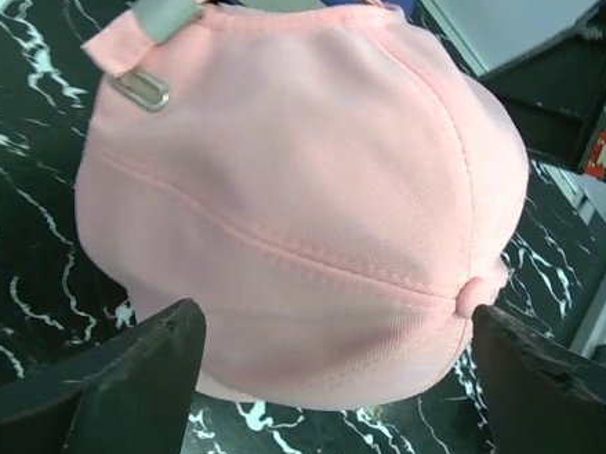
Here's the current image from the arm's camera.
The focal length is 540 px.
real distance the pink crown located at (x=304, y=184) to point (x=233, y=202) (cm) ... 2
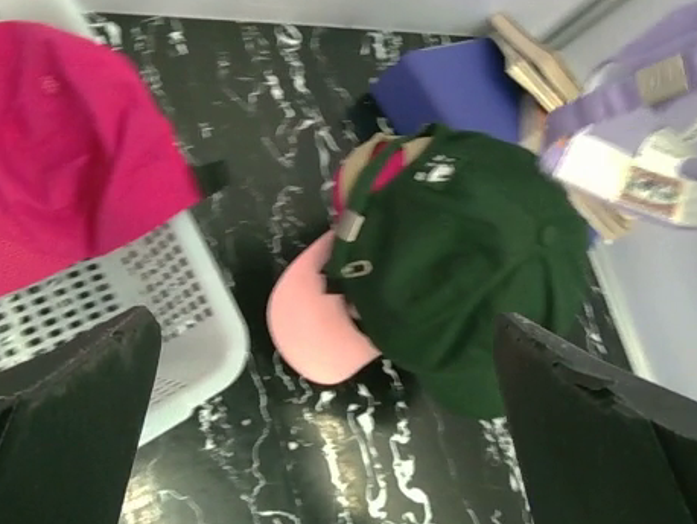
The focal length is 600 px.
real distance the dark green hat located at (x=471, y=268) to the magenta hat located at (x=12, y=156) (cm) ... 34
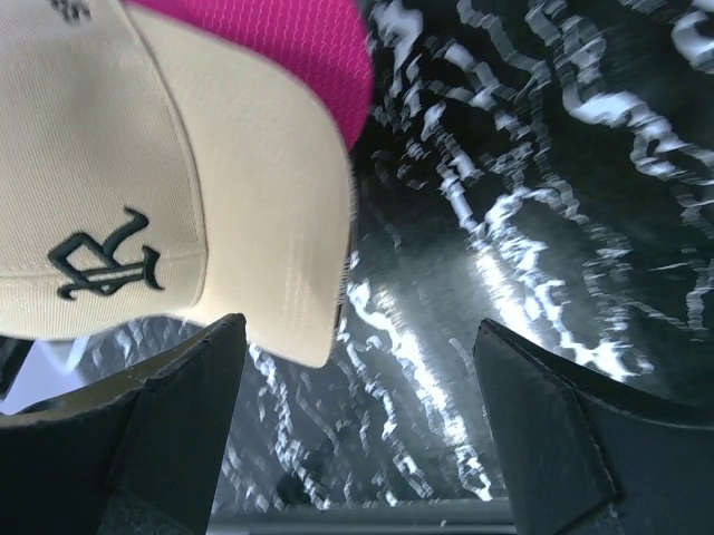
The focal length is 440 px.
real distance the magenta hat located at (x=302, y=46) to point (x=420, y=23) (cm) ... 13
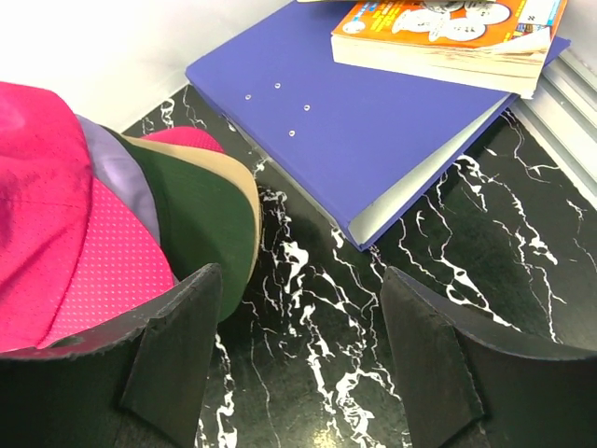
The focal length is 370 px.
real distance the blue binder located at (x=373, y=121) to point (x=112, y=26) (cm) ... 38
